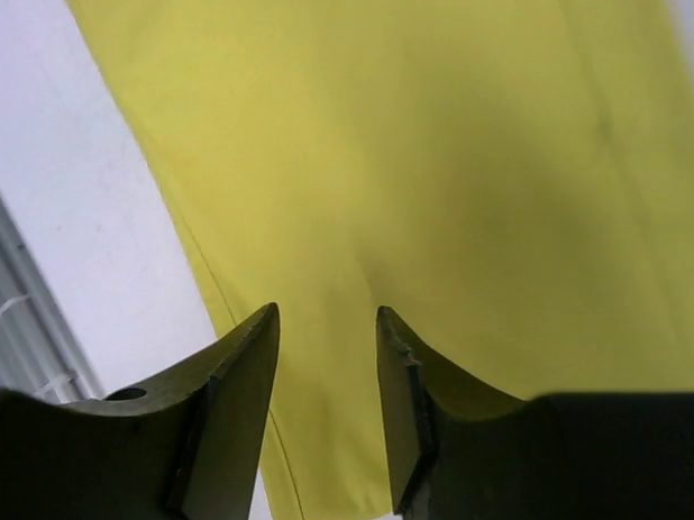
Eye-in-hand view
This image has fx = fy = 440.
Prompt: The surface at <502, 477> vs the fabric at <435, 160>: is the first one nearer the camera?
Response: Yes

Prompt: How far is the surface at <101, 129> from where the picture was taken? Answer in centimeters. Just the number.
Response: 28.0

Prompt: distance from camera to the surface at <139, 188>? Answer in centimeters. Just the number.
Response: 27.6

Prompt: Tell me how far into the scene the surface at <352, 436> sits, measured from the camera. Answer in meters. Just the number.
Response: 0.197

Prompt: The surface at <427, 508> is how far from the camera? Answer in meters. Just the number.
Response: 0.075

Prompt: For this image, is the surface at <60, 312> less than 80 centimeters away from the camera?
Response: Yes

